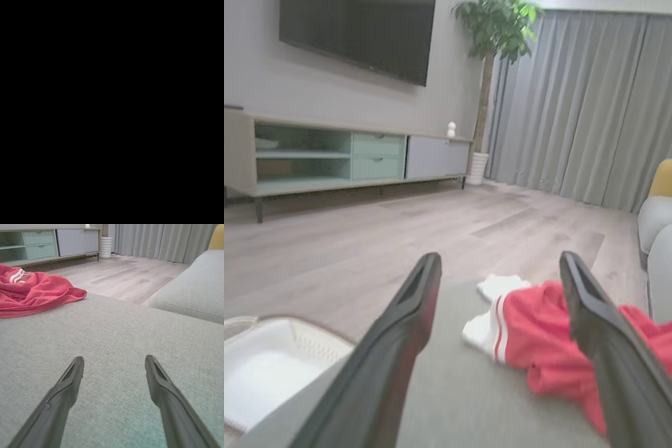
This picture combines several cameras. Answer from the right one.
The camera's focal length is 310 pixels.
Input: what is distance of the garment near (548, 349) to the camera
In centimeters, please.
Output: About 26.5 cm
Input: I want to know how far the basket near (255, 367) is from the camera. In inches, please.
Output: About 27.2 in
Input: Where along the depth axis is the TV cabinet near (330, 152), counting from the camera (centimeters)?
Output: About 192.6 cm
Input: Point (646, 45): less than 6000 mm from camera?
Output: Yes
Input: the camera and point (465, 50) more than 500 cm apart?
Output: No
